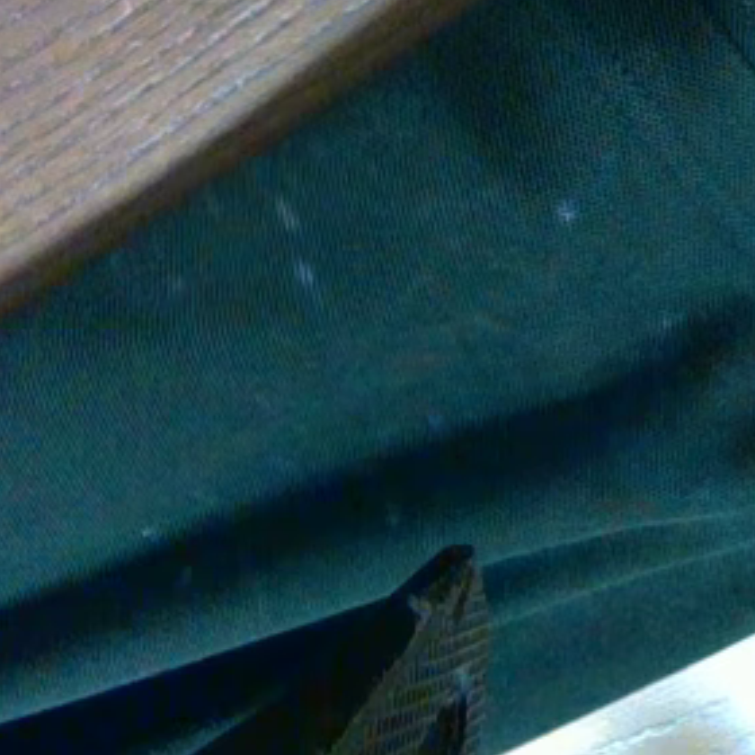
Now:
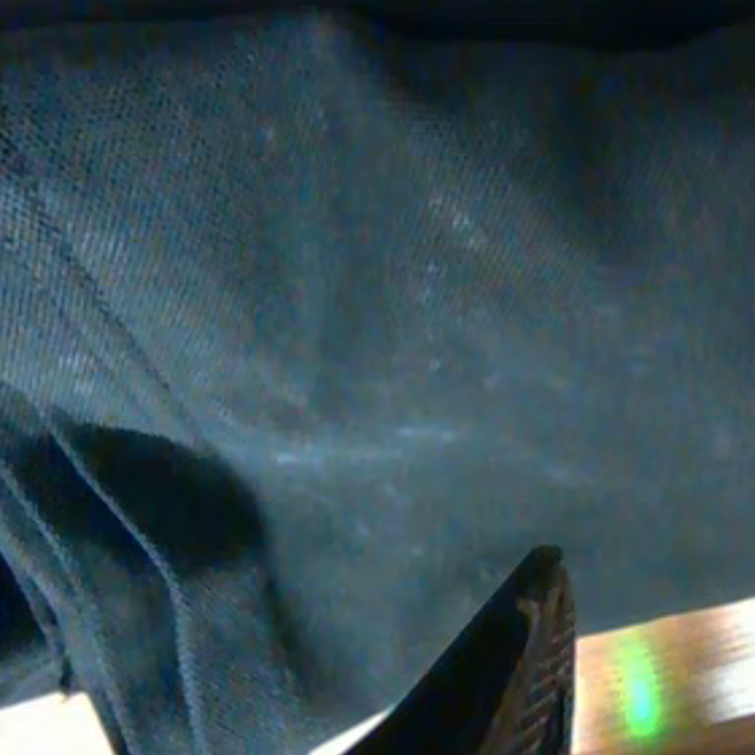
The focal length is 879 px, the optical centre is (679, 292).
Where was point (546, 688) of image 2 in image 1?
on the gripper
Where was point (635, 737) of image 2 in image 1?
out of view
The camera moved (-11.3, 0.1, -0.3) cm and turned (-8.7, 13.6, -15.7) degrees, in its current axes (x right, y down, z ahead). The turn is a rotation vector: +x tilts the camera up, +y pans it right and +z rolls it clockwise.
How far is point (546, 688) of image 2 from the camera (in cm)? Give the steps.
Match in image 1: it moves with the camera, so can't triangulate
Estimated depth ≈ 7.9 cm
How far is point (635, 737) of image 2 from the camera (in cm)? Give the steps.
Match in image 1: out of view, so can't triangulate
Estimated depth ≈ 28.0 cm
